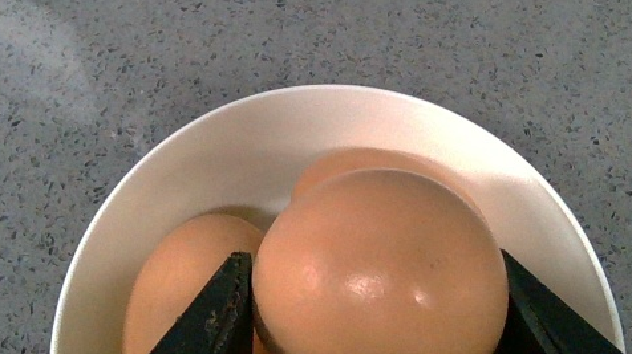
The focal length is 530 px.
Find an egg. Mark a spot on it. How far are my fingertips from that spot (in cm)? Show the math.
Where the fingertips would meet: at (354, 268), depth ≈ 10.0 cm
Egg: at (381, 275), depth ≈ 7.6 cm
Ahead = object depth - fingertip depth = 7.6 - 10.0 = -2.4 cm
Right of the fingertips ≈ 0.2 cm
Down from the fingertips ≈ -0.5 cm
Straight-line distance = √(ahead² + right² + down²) = √((-2.4)² + 0.2² + (-0.5)²) = 2.5 cm
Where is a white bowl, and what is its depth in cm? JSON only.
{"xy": [239, 157], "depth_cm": 13.8}
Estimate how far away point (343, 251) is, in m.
0.078
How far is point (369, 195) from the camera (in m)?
0.084
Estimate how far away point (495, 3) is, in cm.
22.5
